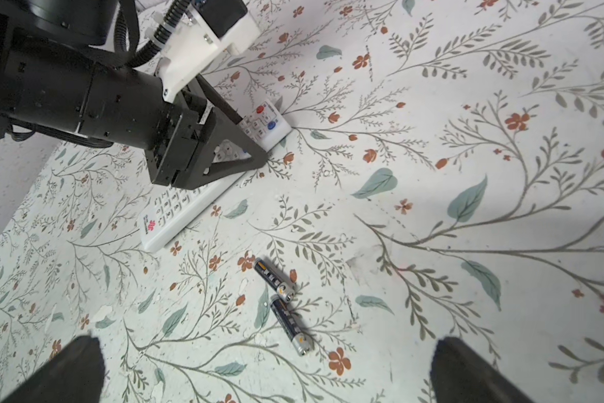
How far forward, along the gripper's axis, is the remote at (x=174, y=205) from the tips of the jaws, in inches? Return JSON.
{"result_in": 9.3}
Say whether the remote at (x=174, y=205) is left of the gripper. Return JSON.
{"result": true}
